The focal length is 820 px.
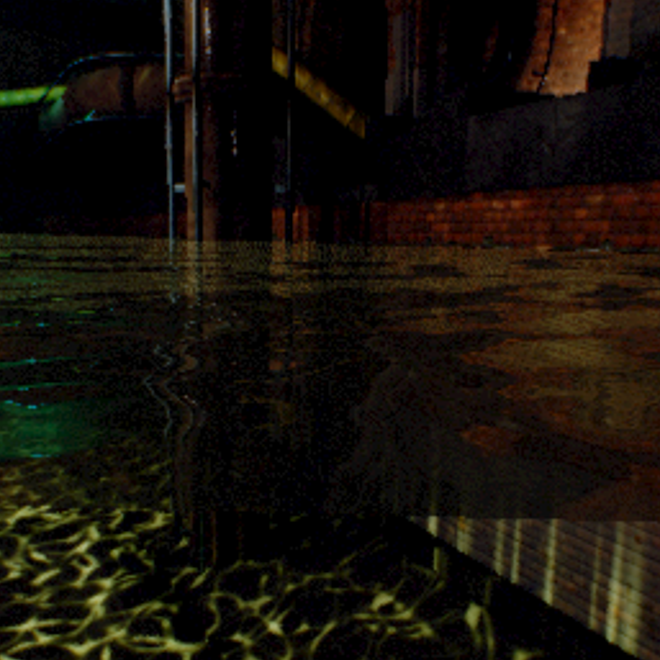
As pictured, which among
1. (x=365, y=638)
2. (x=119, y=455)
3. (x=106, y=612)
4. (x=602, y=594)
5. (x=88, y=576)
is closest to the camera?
(x=602, y=594)

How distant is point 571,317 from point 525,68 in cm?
1316

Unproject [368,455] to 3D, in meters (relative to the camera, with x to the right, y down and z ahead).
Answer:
(0.51, 1.65, 10.38)

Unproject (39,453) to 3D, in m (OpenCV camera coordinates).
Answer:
(-5.48, 2.41, 15.56)

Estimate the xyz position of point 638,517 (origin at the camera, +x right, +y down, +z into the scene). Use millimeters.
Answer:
(2331, 1436, 6036)

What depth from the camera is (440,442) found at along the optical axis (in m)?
8.49

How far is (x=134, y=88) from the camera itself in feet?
50.2

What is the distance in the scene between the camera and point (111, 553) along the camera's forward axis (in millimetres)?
10428

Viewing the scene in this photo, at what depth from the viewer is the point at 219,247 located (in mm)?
9381

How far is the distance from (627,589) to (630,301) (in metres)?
2.20

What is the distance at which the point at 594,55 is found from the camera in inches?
802

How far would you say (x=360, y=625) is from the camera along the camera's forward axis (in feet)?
25.3

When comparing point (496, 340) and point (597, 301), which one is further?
point (496, 340)

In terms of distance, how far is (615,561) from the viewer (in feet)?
20.5

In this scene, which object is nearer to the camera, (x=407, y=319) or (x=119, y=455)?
(x=407, y=319)

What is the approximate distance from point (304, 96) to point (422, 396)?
8236mm

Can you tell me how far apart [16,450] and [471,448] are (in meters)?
10.6

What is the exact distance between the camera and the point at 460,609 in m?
7.48

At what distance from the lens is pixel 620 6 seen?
358 inches

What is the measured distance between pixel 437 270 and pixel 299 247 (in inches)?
143

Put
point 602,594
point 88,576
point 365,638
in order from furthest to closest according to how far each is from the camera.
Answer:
point 88,576, point 365,638, point 602,594

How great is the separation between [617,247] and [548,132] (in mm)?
1226

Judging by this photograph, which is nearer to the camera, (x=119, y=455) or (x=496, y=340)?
(x=496, y=340)
